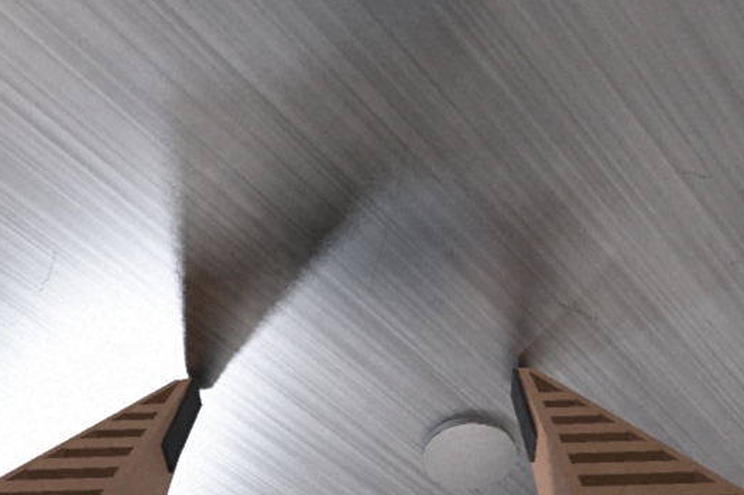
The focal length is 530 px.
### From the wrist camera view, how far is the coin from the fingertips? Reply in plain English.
I'd put it at 3.3 centimeters.

